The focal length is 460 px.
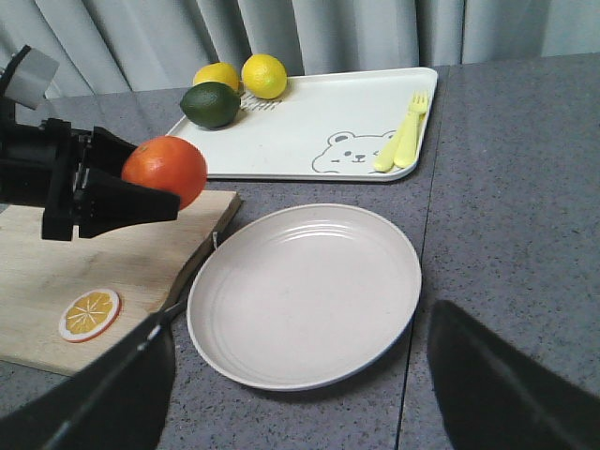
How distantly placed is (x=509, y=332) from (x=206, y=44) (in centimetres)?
68.9

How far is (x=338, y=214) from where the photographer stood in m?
0.45

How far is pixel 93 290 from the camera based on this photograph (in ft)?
1.48

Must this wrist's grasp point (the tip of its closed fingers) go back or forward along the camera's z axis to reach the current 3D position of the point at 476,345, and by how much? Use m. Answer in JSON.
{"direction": "back", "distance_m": 0.027}

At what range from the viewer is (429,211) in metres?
0.45

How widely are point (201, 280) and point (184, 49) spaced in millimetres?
534

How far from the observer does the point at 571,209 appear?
1.359ft

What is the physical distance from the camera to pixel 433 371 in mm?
112

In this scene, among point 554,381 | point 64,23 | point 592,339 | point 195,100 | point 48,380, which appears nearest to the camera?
point 554,381

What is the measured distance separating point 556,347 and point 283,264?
228mm

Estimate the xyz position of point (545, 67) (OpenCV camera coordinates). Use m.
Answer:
(0.329, -0.194, 0.619)

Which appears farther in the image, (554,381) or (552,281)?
(552,281)

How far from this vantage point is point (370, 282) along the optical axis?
1.290 feet

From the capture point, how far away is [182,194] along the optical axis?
0.38 m

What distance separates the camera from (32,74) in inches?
13.01

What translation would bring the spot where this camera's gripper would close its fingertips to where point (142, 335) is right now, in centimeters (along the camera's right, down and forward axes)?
(-3.6, -0.6, -1.8)

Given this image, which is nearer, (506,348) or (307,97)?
(506,348)

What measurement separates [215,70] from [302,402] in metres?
0.54

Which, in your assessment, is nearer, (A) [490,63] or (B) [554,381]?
(B) [554,381]

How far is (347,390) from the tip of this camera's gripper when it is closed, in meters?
0.23

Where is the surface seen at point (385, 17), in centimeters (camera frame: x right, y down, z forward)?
(12.9, -28.6, 67.6)

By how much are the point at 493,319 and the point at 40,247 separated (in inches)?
18.63

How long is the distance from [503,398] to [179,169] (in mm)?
334

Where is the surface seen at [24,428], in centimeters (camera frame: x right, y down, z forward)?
(-3.9, 3.1, 6.7)

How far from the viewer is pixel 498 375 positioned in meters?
0.08

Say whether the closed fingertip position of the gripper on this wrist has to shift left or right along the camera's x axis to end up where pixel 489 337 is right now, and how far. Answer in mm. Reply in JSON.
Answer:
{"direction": "right", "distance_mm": 36}

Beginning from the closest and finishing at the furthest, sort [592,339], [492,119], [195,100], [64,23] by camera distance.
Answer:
[592,339]
[492,119]
[195,100]
[64,23]
